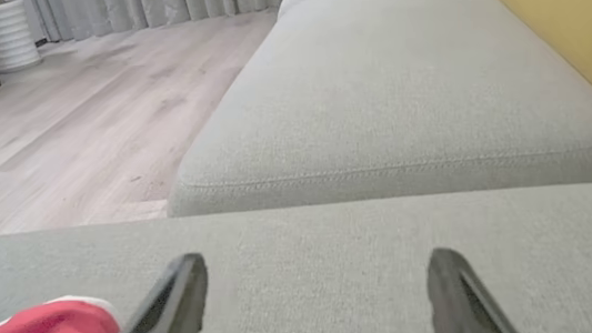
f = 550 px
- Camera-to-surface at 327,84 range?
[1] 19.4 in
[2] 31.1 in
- [2]
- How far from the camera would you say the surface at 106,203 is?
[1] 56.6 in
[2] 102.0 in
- [1]
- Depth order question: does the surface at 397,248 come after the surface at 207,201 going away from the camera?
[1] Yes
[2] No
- [2]
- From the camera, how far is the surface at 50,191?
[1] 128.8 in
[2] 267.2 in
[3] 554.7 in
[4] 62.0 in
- [4]
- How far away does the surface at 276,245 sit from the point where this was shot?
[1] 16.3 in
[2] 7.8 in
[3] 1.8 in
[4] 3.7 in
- [1]
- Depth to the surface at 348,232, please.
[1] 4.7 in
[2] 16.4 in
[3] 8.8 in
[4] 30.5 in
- [2]
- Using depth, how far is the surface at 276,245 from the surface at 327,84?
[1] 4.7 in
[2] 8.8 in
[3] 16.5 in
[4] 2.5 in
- [3]
